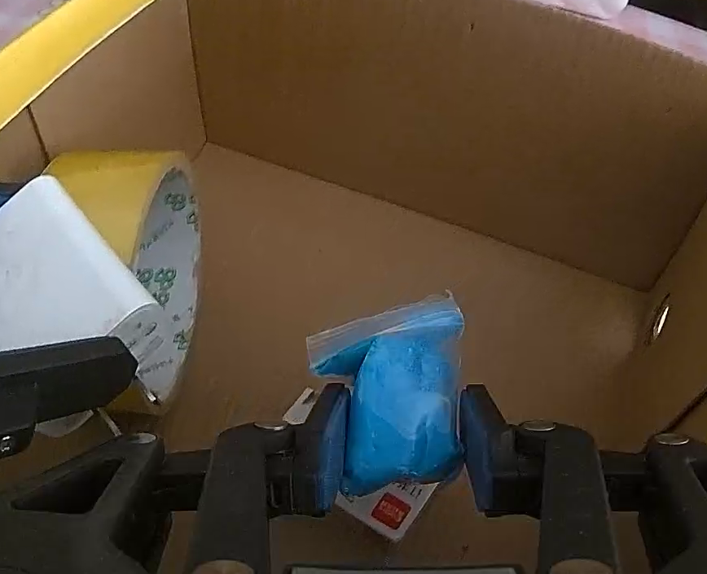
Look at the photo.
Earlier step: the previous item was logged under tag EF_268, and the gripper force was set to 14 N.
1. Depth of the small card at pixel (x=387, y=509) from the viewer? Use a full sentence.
The small card at pixel (x=387, y=509) sits 19 cm from the camera.
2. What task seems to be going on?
Picking up or placing items in a cardboard box.
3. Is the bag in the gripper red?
No, it's blue.
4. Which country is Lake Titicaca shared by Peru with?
Bolivia.
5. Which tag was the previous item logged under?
The previous item was logged under tag EF_268.
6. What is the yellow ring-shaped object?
It is a roll of tape.
